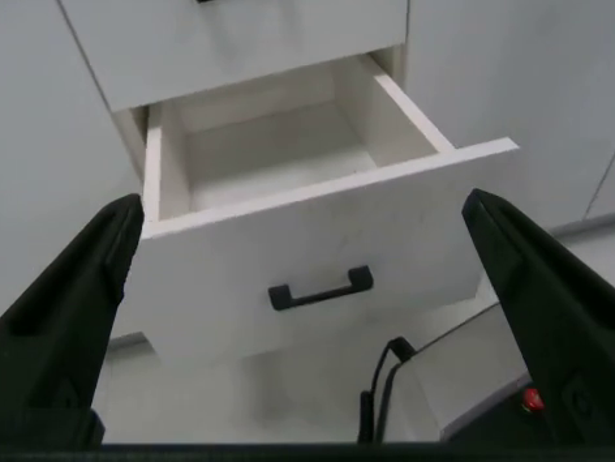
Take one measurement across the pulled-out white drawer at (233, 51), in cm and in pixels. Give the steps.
Actual size ≈ 32.4 cm
Edge pixels: (85, 51), (368, 51)
Size in the image = 368 - 85 = 283 px
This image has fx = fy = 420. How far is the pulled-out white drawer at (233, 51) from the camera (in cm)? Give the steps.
Distance from the camera = focal length · actual size / size in the image = 420 · 32.4 / 283 = 48.1 cm
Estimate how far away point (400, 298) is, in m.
0.468
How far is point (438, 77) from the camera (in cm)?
54.9
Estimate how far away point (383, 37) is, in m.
0.499
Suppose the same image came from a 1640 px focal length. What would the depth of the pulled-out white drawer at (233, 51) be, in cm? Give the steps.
Distance from the camera = focal length · actual size / size in the image = 1640 · 32.4 / 283 = 187.8 cm
